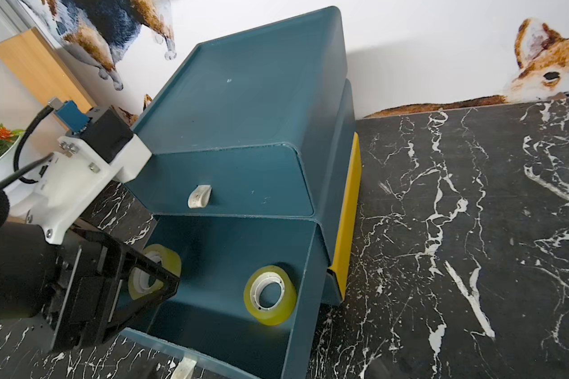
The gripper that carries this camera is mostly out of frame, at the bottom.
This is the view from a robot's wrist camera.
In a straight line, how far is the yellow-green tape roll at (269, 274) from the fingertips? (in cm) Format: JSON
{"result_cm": 19.8}
